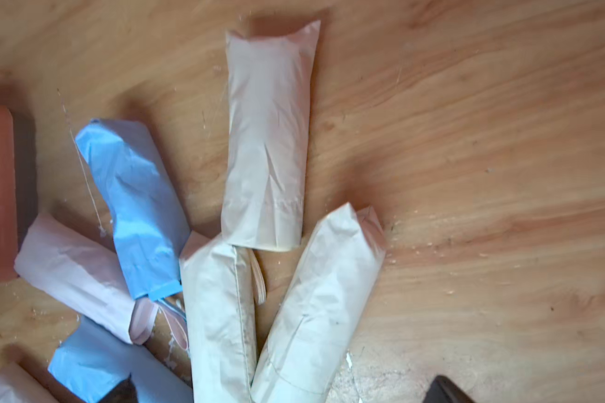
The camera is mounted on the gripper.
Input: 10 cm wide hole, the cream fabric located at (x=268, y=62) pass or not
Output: yes
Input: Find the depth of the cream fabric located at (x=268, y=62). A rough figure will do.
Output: I'd estimate 9 in.
